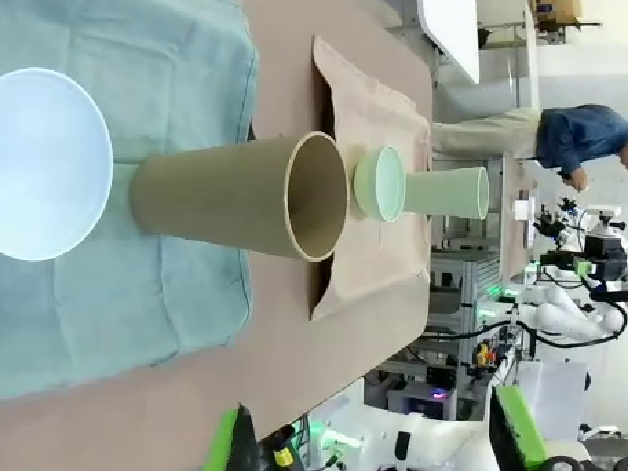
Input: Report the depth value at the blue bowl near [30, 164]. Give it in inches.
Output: about 11.6 inches
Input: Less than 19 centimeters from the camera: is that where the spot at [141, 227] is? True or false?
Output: false
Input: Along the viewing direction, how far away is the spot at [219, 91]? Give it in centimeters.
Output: about 49.0 centimeters
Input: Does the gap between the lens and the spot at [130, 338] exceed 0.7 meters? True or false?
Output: false
